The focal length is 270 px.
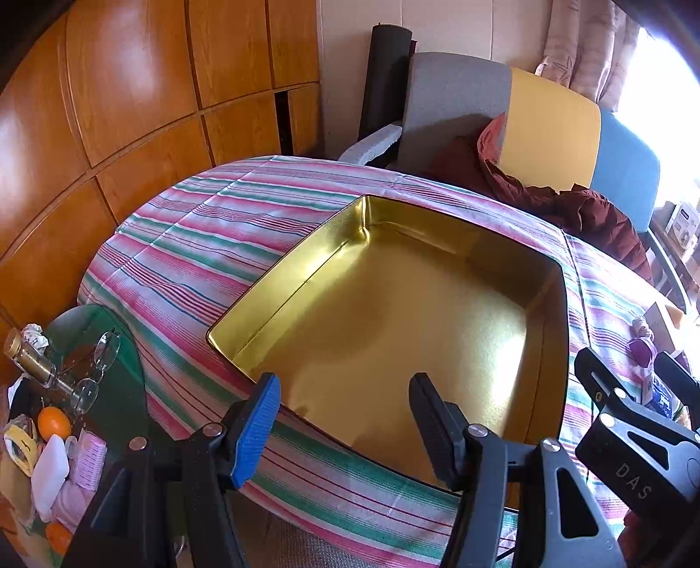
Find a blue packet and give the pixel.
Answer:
(663, 396)

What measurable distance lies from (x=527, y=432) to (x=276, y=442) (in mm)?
212

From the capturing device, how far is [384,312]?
27.0 cm

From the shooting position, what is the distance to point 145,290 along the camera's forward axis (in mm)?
301

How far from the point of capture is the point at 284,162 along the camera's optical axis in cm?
56.3

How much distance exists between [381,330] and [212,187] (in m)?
0.498

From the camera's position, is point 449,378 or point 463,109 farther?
point 463,109

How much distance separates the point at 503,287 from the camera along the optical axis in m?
0.285

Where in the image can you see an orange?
[54, 423]

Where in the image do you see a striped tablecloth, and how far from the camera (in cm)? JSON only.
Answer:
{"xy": [197, 245], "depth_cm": 36.4}

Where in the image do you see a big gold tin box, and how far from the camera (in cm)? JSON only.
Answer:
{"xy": [280, 302], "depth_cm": 27.4}

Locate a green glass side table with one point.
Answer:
[127, 363]

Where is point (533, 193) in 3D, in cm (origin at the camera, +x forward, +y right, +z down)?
(63.5, 59.2, -34.8)

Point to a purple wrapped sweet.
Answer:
(642,350)

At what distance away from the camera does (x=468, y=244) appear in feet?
0.994

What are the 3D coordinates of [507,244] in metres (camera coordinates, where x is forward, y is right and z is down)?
(0.269, 0.192, -0.071)

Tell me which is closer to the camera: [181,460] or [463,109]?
[181,460]

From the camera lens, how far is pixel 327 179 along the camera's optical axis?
479 mm

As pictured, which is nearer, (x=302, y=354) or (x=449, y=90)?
(x=302, y=354)

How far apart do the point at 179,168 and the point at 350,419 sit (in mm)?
807

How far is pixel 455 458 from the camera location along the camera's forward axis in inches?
2.53

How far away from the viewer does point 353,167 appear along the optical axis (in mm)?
510

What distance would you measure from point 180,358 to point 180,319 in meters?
0.056
